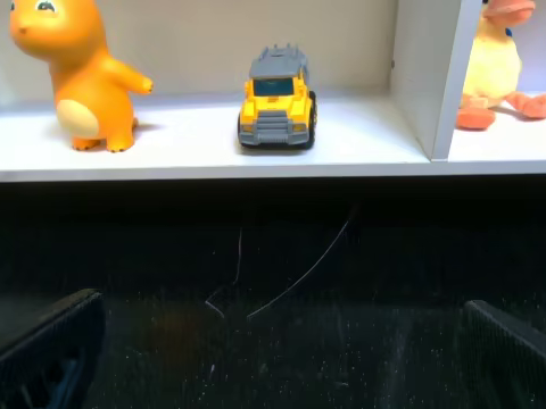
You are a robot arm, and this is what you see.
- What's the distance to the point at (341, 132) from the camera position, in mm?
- About 342 millimeters
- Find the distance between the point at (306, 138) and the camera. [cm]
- About 29.3 centimeters
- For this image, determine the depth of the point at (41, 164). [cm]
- About 32.9 centimeters
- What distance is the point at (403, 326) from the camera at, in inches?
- About 10.7 inches
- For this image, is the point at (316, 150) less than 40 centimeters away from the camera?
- Yep
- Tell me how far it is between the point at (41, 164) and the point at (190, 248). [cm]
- About 15.6 centimeters
